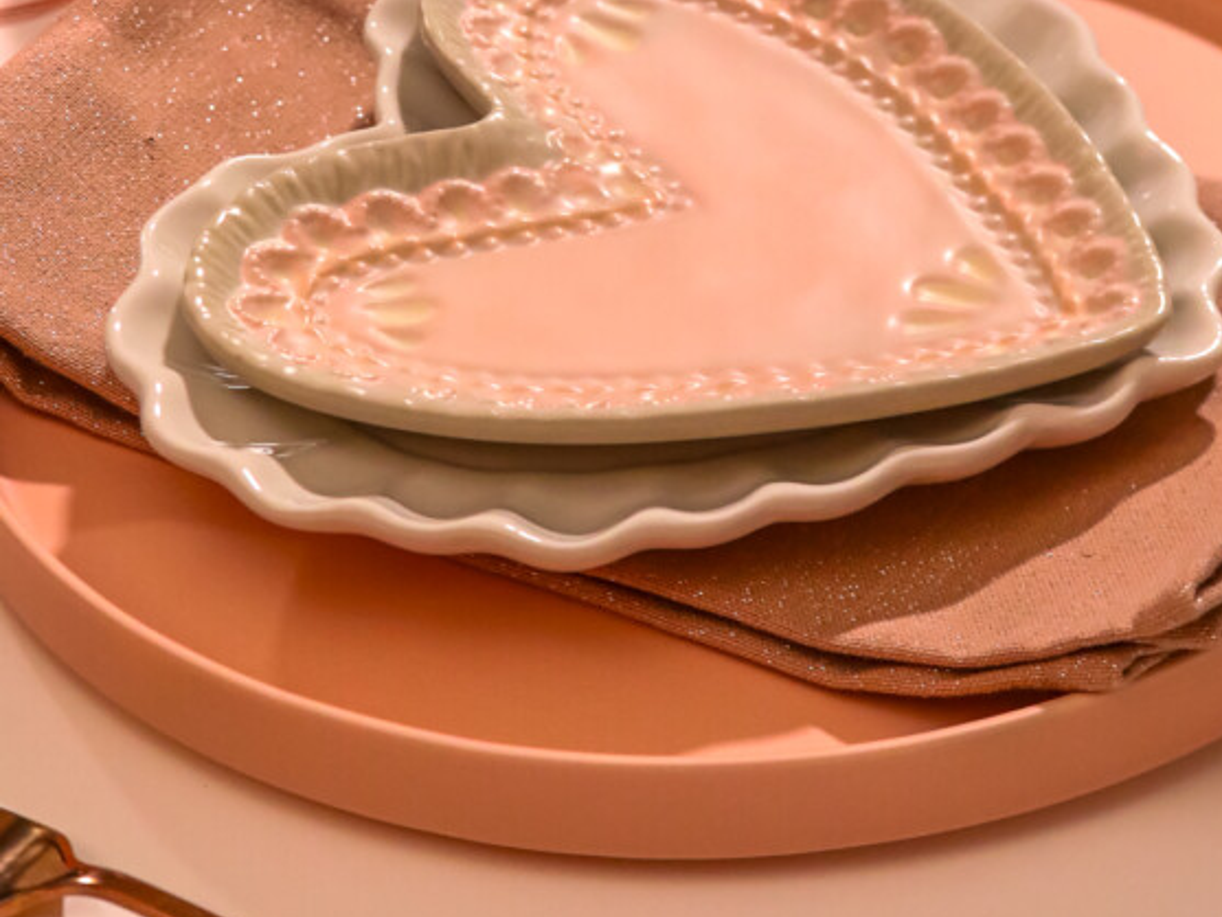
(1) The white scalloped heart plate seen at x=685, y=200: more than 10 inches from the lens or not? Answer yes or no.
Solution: yes
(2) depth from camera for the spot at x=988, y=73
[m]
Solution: about 0.504 meters
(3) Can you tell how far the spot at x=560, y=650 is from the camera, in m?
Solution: about 0.469 meters
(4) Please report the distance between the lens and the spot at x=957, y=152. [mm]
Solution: about 496 millimeters
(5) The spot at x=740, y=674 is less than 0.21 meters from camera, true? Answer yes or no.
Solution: no
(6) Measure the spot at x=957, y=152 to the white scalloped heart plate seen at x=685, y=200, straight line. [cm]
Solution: about 4.0 centimeters
